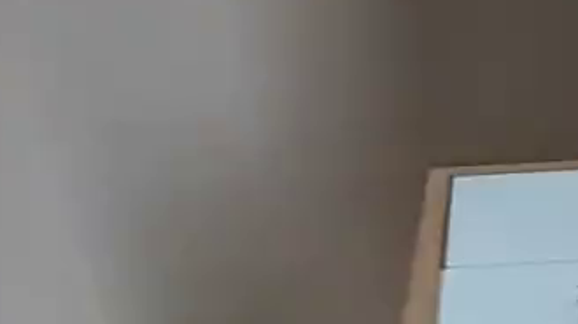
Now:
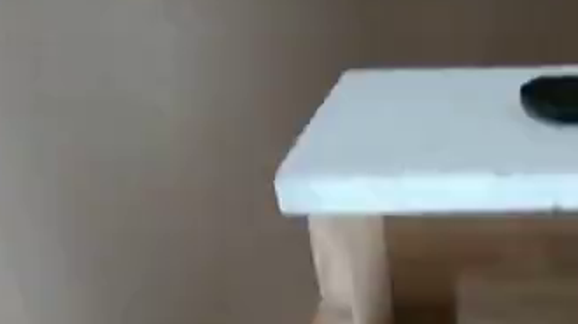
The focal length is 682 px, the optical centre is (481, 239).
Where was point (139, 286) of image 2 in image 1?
[211, 298]
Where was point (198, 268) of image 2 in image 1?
[266, 281]
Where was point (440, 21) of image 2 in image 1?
[489, 58]
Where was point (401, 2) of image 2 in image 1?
[456, 42]
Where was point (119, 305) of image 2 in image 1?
[192, 317]
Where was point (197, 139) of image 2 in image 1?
[270, 164]
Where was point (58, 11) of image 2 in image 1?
[155, 54]
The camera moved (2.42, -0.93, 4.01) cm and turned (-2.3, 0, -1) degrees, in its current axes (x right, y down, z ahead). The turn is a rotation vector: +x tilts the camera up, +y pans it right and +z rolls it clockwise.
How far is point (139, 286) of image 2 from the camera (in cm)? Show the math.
Match in image 1: (211, 298)
Lens distortion: small
With the camera's turn undone = (211, 298) rotated by (2.3, 0, 1) degrees = (211, 266)
Parallax in x = 211 − 139 = 72 px
Pixels from centre = 211 − 481 = -270 px
Depth = (focal length × move right − pixels from centre × move ahead) ÷ parallax = (682 × 2.42 − (-270) × 4.01) ÷ 72 = (1650.44 − (-1082.7)) ÷ 72 = 2733.14 ÷ 72 = 38.0 cm
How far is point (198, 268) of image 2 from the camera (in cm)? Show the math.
Match in image 1: (266, 281)
Lens distortion: small
With the camera's turn undone = (266, 281) rotated by (2.3, 0, 1) degrees = (266, 250)
Parallax in x = 266 − 198 = 68 px
Pixels from centre = 266 − 481 = -215 px
Depth = (focal length × move right − pixels from centre × move ahead) ÷ parallax = (682 × 2.42 − (-215) × 4.01) ÷ 68 = (1650.44 − (-862.15)) ÷ 68 = 2512.59 ÷ 68 = 36.9 cm
